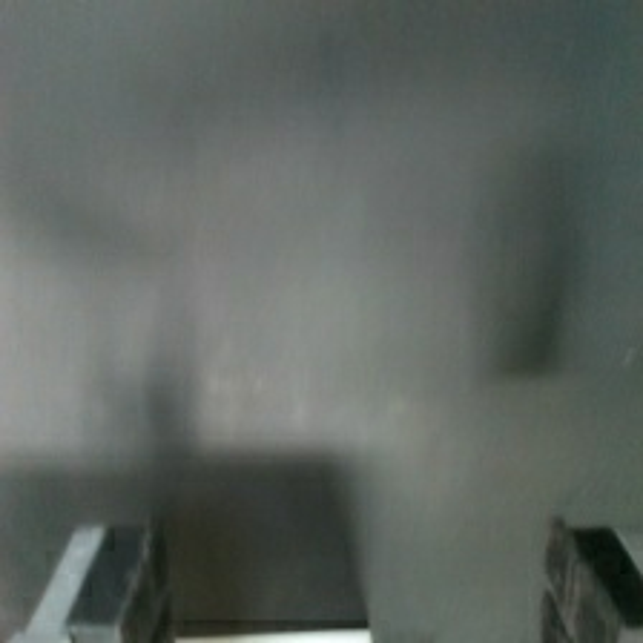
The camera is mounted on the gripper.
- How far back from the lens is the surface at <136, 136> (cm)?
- 7.1 centimetres.
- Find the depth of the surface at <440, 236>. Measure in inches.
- 3.2 inches.
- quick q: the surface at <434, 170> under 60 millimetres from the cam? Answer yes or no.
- No.
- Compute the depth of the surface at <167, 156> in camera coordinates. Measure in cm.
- 7.2 centimetres.
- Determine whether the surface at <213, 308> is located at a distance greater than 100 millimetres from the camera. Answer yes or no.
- No.
